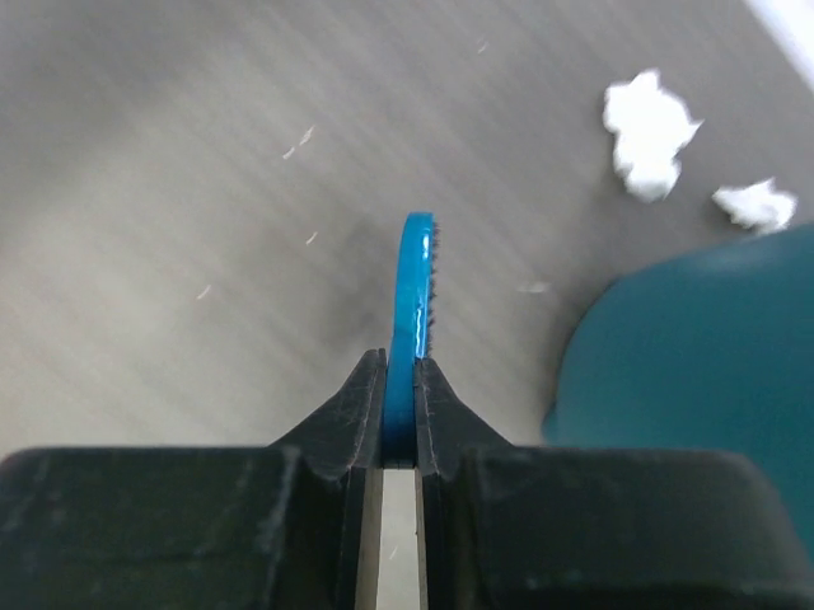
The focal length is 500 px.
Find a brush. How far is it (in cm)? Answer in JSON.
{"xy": [413, 273], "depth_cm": 16.3}
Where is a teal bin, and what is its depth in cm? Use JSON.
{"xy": [688, 369], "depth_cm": 23.8}
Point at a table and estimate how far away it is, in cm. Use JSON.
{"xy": [191, 191], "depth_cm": 30.0}
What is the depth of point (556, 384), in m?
0.358
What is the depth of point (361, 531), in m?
0.072
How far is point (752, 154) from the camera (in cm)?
41.6
